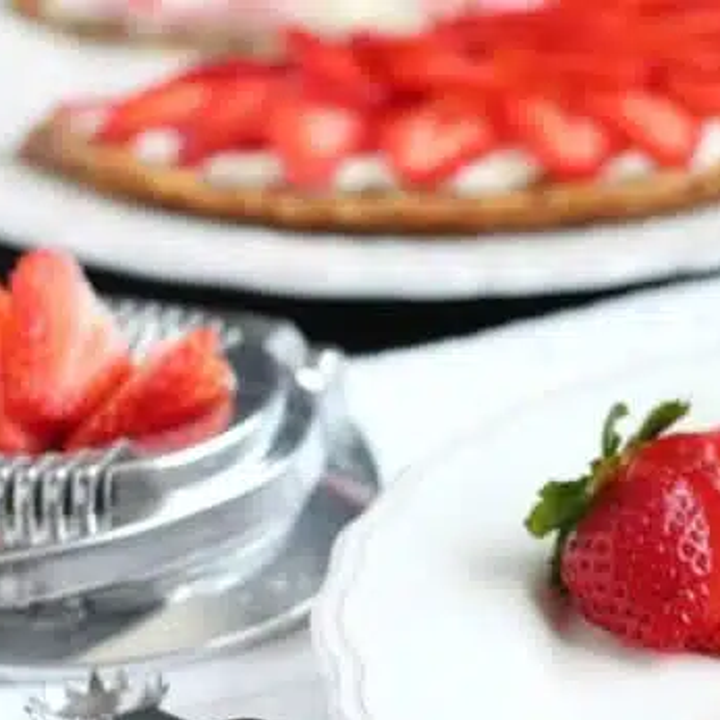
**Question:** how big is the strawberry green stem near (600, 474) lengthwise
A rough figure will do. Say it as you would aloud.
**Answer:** three centimetres

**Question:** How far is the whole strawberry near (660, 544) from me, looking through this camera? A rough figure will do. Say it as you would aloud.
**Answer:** sixty-eight centimetres

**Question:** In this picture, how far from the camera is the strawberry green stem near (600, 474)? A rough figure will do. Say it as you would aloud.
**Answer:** seventy centimetres

